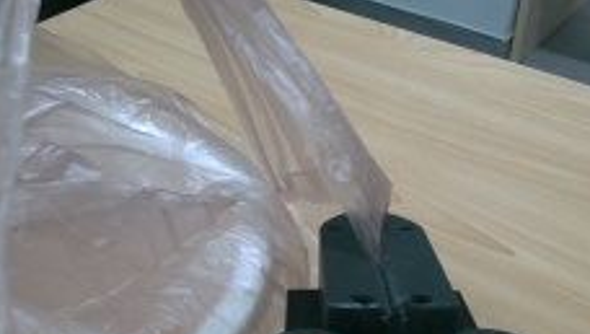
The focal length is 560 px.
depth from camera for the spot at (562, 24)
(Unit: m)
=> 1.753 m.
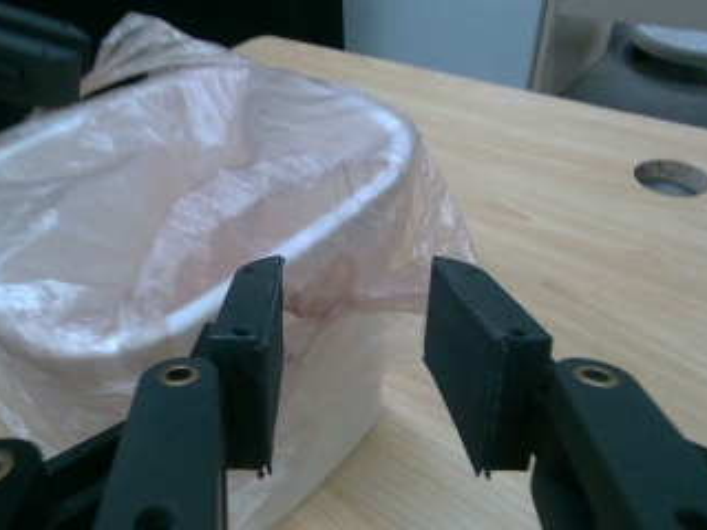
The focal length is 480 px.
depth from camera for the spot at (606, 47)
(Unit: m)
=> 1.898 m.
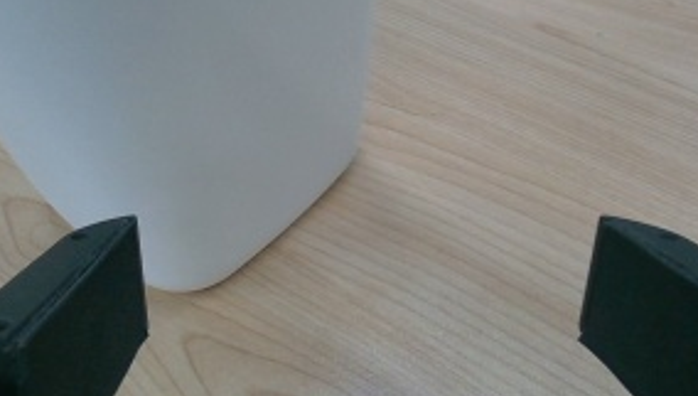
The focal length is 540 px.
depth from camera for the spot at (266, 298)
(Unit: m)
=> 0.173 m.
